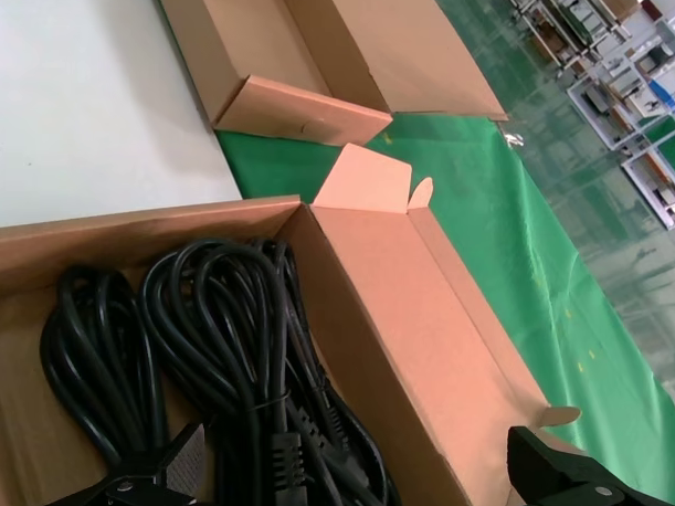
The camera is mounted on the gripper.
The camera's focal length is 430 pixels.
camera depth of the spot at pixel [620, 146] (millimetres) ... 3938
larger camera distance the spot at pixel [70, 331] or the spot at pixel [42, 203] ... spot at pixel [42, 203]
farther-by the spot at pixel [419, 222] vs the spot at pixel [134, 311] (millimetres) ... 224
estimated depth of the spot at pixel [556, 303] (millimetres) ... 537
